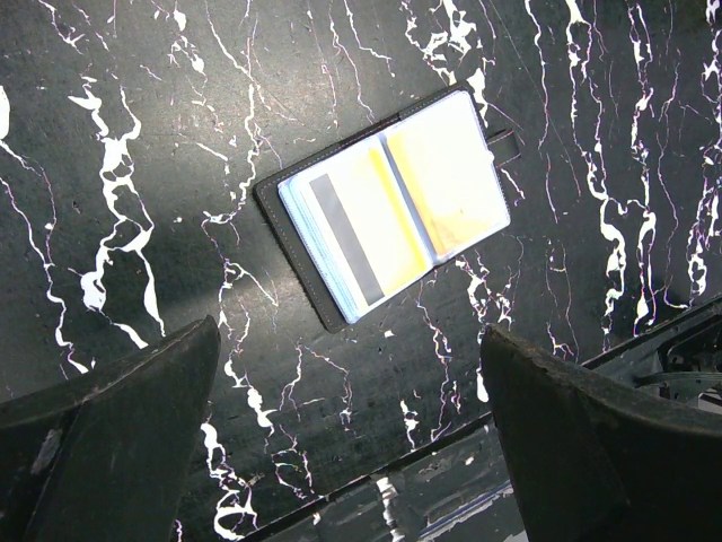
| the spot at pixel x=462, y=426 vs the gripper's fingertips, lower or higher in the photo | Lower |
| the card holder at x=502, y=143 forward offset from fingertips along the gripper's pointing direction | 18.2 centimetres |
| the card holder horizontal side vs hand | Right |
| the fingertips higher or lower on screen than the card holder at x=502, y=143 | Lower |
